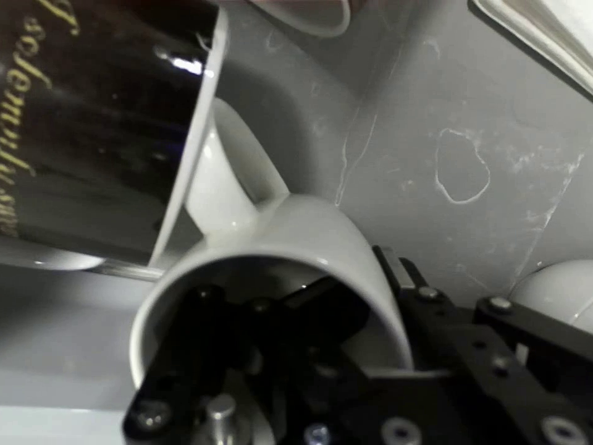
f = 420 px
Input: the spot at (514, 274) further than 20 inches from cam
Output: no
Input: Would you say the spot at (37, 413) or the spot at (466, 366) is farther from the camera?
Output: spot at (37, 413)
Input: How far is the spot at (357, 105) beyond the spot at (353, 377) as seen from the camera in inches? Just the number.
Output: 4.9
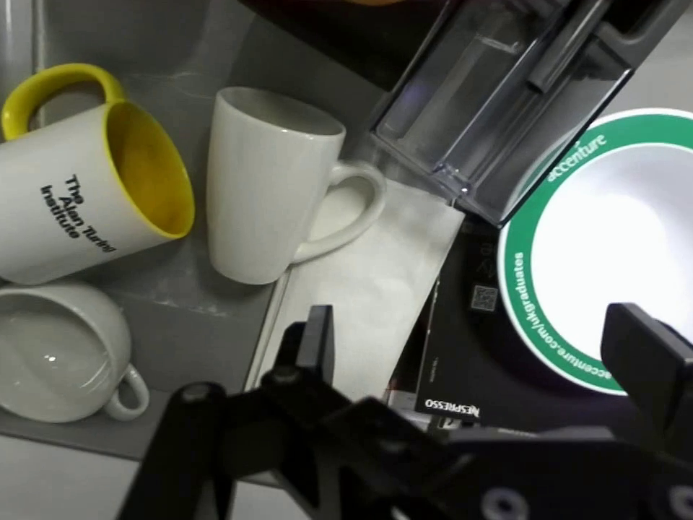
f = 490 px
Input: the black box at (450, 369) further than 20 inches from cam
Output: no
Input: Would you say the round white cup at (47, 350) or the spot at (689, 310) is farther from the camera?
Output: round white cup at (47, 350)
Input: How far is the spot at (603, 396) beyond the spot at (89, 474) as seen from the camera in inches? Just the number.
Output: 5.3
